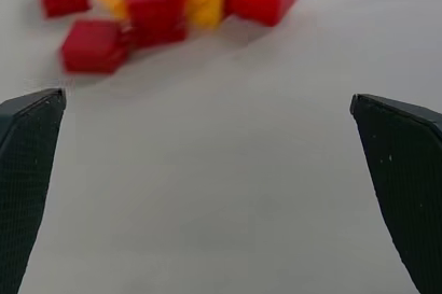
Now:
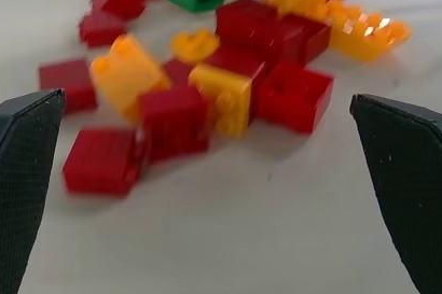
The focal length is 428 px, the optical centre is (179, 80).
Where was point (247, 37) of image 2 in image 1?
out of view
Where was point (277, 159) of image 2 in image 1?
[245, 45]
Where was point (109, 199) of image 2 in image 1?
[99, 76]
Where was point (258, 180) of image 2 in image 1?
[226, 60]
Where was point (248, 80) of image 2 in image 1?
out of view
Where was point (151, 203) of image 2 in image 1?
[134, 77]
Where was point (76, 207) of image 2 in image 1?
[71, 81]
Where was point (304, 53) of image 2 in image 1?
out of view
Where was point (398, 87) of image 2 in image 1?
out of view
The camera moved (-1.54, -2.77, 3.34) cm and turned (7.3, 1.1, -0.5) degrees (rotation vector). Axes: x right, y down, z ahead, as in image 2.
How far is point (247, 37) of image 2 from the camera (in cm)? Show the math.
Same point in image 1: out of view, so can't triangulate
Depth ≈ 26.7 cm
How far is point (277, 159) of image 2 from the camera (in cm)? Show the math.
Same point in image 1: (245, 45)
Lens distortion: small
Corrected for the turn = (245, 45) rotated by (-7.3, -1.1, 0.5) degrees = (237, 100)
Disparity in y = 100 - 159 = -59 px
Pixels from centre = 100 - 80 = 20 px
Depth = (focal length · move down - pixels from centre · move ahead) / disparity = (428 · (-2.77) - 20 · 3.34) / (-59) = (-1185.56 - 66.8) / (-59) = -1252.36 / (-59) = 21.2 cm
